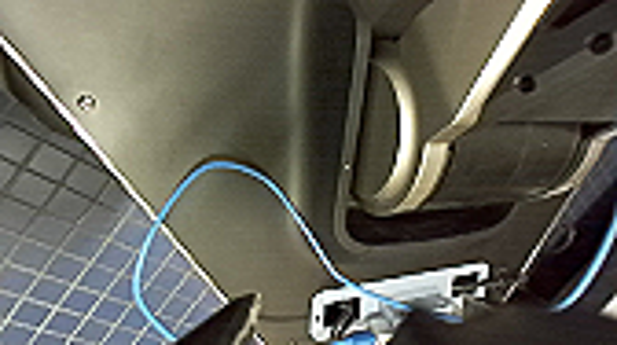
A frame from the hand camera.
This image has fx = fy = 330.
The surface at [541, 89] and the surface at [380, 174]: which one is nearer to the camera?
(A) the surface at [541, 89] (B) the surface at [380, 174]
A

Determine the distance from the surface at [258, 247] to the surface at [380, 174].
(A) 43 millimetres (B) 25 millimetres (C) 72 millimetres (D) 122 millimetres
D

Camera distance of the surface at [104, 200]?
(A) 308 millimetres (B) 540 millimetres
B

Range to the surface at [435, 269]?
(A) 66 millimetres (B) 206 millimetres (C) 363 millimetres (D) 117 millimetres
C

